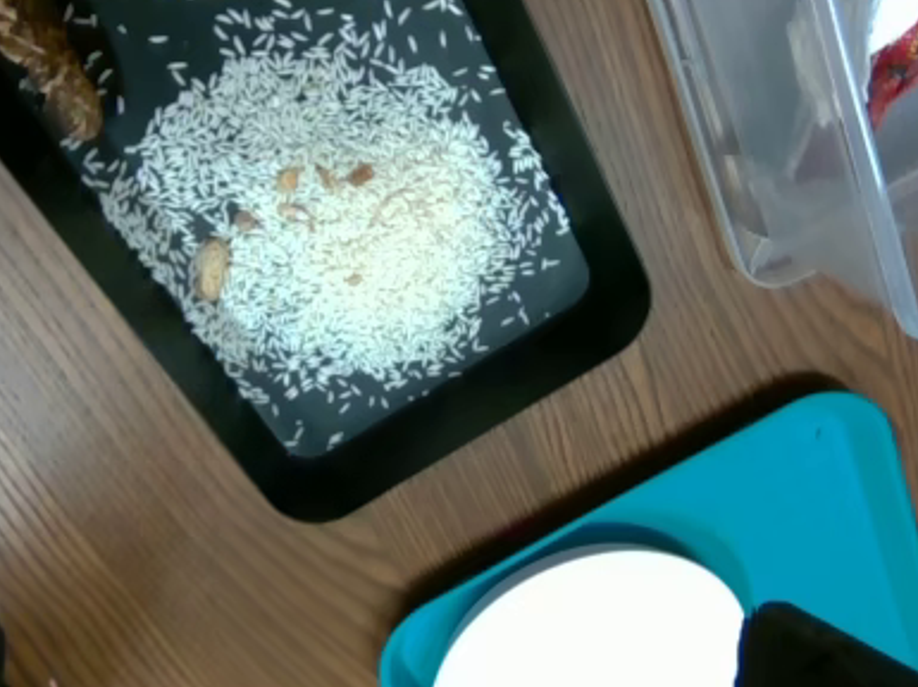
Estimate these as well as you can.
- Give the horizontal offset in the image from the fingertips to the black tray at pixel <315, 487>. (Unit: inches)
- 1 inch to the left
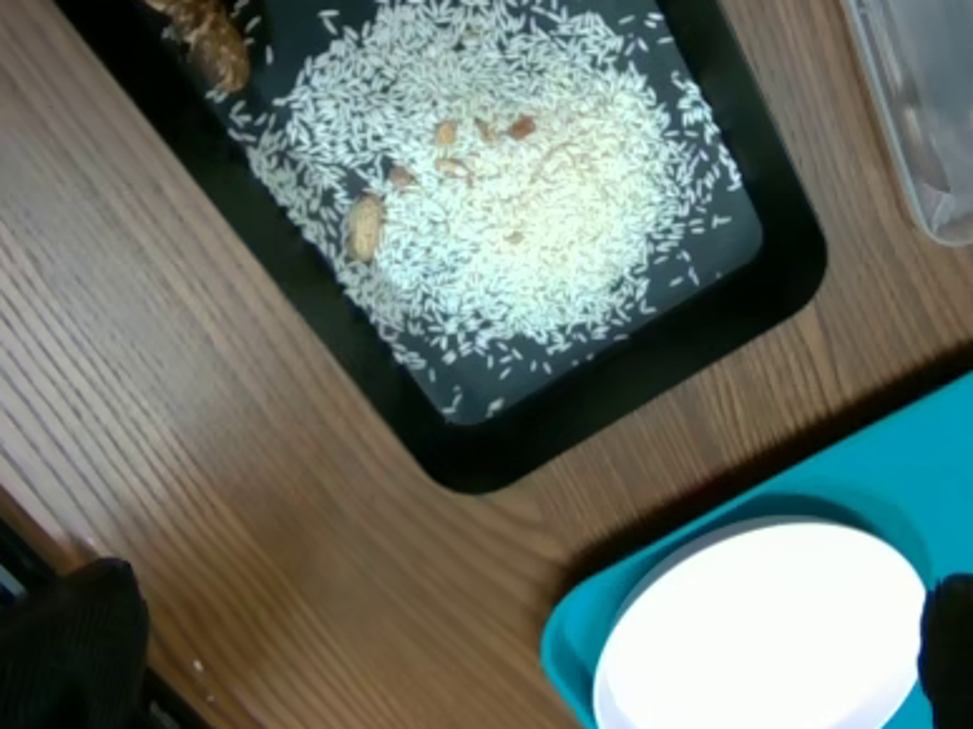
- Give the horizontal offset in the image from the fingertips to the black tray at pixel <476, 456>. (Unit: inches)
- 1 inch to the left
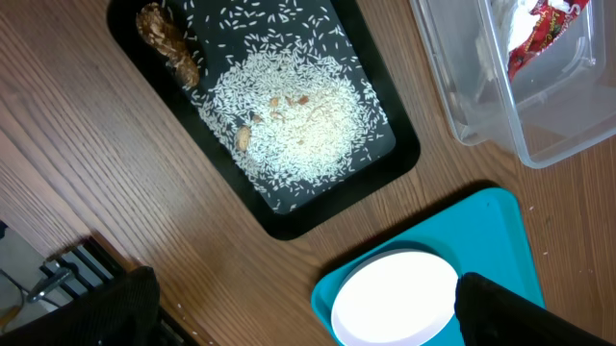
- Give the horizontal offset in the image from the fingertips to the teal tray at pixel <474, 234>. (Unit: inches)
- 9 inches to the right
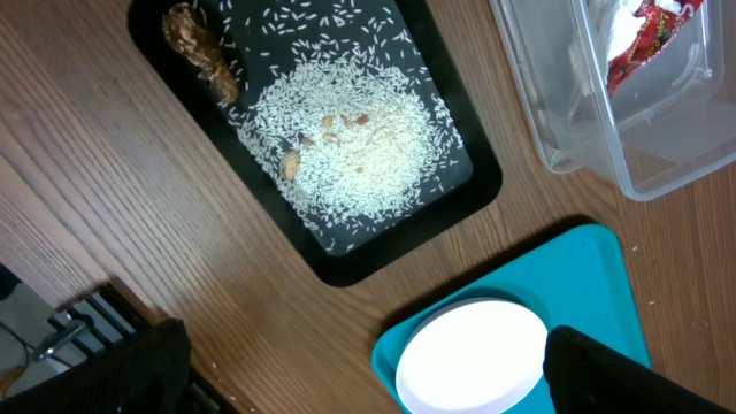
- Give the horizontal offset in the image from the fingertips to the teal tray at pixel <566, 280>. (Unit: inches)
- 9 inches to the right
